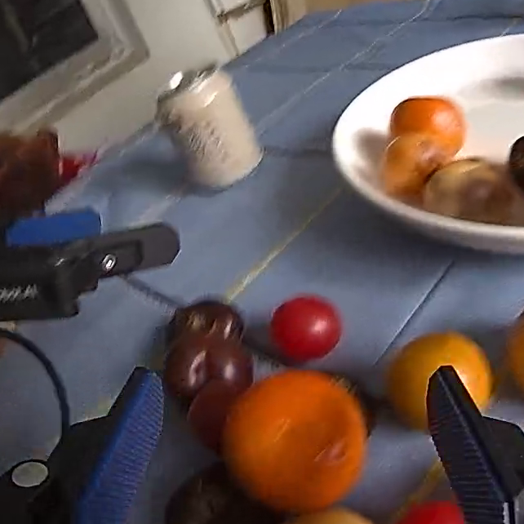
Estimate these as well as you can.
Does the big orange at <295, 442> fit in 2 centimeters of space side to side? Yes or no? no
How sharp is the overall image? Somewhat soft and blurry
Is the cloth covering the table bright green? No, the cloth covering the table is greyish blue with pale lines.
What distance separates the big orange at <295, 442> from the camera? 13.9 centimeters
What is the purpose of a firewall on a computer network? A firewall monitors network traffic and blocks connections that its security rules do not allow.
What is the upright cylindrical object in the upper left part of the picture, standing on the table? A pale metal can
